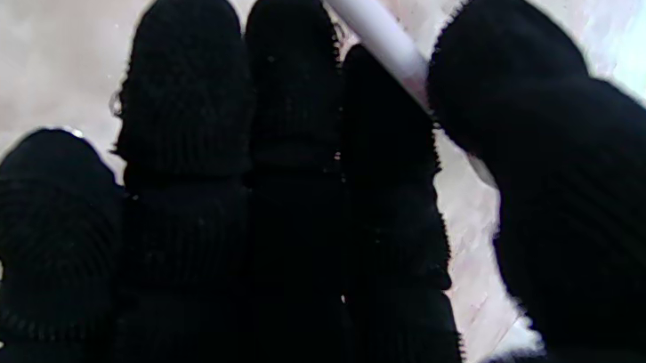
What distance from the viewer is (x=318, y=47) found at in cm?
9.5

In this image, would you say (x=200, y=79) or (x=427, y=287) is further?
(x=427, y=287)

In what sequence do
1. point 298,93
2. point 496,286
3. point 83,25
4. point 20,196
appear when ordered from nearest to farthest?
point 20,196, point 298,93, point 83,25, point 496,286

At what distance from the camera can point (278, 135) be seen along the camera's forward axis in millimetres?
92

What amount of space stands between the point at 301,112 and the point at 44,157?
0.147ft

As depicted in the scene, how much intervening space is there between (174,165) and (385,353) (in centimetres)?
5.1

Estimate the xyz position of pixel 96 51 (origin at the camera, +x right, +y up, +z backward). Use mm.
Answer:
(-66, 38, -137)

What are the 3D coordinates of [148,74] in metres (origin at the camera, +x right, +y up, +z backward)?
(-0.028, 0.017, -0.077)

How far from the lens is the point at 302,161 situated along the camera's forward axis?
0.305 feet

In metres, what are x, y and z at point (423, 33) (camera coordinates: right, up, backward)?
(0.050, 0.075, -0.248)

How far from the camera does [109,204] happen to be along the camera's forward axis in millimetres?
77

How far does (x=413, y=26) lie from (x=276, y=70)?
16.6cm

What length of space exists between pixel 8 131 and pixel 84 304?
7.8 centimetres

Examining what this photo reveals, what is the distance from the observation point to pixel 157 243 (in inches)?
3.10

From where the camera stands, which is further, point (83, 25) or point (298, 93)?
point (83, 25)

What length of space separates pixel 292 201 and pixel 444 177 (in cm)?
25.2

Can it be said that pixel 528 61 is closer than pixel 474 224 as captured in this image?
Yes

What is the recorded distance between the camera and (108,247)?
0.252 ft

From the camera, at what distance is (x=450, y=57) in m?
0.078

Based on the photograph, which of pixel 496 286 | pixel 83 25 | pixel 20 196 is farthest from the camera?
pixel 496 286

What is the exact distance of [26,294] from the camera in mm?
74

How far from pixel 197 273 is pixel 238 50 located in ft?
0.126

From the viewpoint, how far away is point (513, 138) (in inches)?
2.66
